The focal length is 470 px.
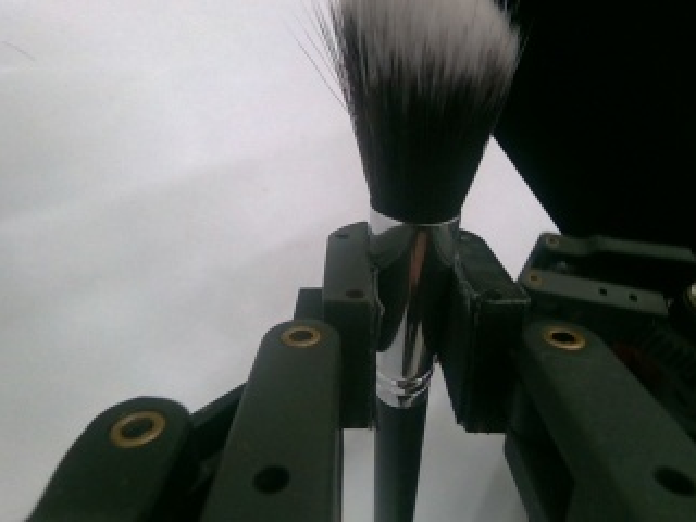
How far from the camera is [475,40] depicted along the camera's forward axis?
7.3cm

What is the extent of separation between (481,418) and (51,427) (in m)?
0.130

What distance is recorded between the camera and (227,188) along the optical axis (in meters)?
0.228

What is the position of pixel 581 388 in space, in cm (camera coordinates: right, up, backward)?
(3.2, -1.7, -6.3)

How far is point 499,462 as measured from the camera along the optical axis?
27.1cm

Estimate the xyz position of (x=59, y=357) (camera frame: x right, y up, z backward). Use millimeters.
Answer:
(-93, -31, -154)

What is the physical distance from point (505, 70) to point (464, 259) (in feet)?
0.116

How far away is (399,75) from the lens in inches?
2.97

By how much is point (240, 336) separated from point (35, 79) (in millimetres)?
131

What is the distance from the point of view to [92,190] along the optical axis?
185 mm

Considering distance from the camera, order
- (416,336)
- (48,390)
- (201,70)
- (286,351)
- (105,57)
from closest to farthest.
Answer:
(286,351) → (416,336) → (48,390) → (105,57) → (201,70)

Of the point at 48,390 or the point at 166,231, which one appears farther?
the point at 166,231

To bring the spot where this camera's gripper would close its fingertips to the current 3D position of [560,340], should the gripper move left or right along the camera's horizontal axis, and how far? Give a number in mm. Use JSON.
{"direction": "right", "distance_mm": 23}

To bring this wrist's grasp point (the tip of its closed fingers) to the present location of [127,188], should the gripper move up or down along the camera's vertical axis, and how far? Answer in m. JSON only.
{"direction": "up", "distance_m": 0.032}

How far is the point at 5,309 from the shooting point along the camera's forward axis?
0.150 meters

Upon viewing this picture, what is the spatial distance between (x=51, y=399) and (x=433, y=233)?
5.22 inches

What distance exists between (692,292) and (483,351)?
12.5 cm

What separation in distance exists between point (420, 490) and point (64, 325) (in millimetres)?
172

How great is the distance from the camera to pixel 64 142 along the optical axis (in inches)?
7.30

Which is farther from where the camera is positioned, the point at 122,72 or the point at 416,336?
the point at 122,72

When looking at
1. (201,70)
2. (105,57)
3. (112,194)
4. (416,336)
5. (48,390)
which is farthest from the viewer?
(201,70)

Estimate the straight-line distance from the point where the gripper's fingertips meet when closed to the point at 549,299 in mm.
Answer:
76

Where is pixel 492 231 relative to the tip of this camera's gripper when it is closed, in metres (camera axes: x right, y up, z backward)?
(0.106, 0.026, -0.269)

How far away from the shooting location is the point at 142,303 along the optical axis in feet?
0.586

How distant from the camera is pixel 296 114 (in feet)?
0.940

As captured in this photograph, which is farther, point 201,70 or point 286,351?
point 201,70

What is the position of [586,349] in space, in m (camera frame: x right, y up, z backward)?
(0.037, -0.014, -0.072)
